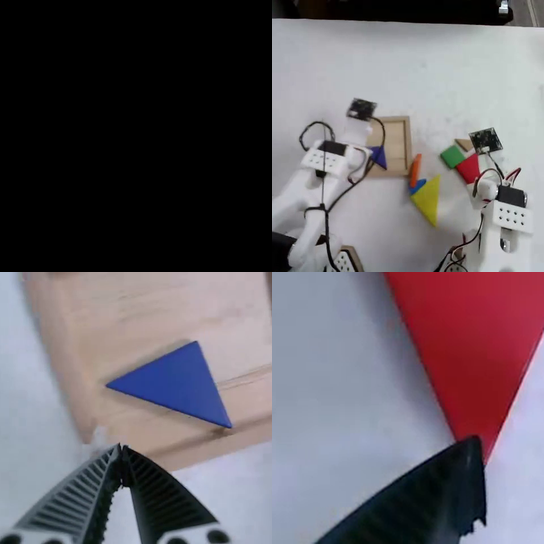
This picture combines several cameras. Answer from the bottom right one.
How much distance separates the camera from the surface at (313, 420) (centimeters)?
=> ~14.0 cm.
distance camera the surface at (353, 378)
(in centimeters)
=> ~13.7 cm.
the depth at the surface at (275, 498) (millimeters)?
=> ~144 mm.
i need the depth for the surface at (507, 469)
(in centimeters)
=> ~14.0 cm.
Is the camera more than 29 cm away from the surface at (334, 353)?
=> No.
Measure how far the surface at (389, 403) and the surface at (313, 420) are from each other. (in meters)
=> ~0.017 m.
